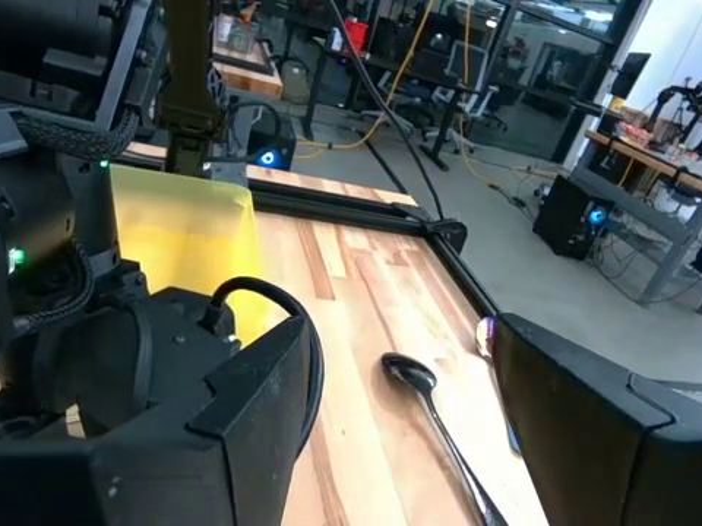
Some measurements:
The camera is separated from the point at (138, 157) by 687 millimetres.
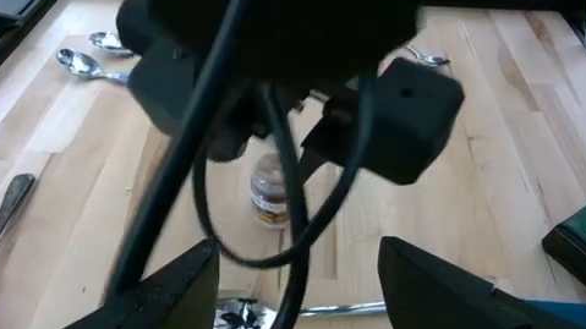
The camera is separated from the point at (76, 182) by 348 millimetres.
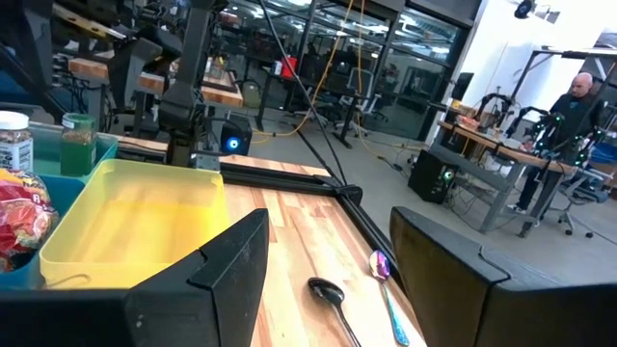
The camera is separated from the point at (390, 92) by 5297 millimetres.
